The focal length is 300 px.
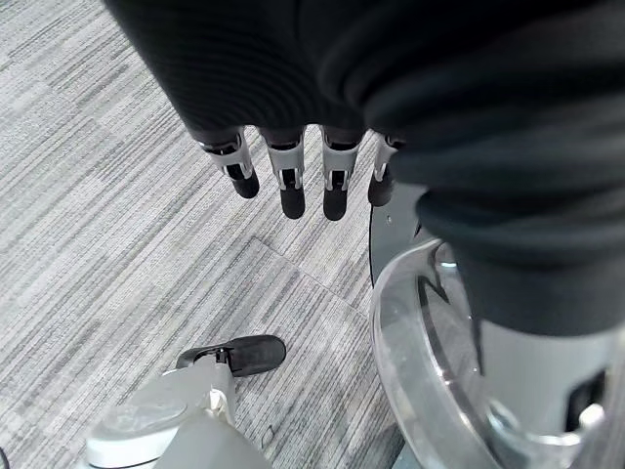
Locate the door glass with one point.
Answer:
[430,381]

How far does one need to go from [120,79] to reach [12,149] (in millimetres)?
223

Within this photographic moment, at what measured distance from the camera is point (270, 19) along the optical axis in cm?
5.1

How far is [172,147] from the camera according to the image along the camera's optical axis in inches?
22.65

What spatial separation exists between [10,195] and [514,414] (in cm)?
72.0

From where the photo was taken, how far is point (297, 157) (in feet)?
0.52

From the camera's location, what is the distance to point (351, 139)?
12.0 cm

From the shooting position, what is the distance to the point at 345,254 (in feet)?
2.00

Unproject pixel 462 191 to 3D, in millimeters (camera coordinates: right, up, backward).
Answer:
(26, 11, -56)

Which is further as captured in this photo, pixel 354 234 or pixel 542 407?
pixel 354 234

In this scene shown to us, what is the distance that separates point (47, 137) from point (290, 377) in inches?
23.68

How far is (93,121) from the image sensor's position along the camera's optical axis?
1.816 ft

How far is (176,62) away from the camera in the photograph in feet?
0.21

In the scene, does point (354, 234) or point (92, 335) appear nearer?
point (92, 335)

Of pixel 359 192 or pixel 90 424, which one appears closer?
pixel 90 424

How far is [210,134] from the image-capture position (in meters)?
0.10

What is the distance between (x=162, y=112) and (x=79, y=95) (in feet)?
0.48

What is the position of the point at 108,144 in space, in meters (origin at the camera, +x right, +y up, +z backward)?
(-0.379, 0.197, -0.551)
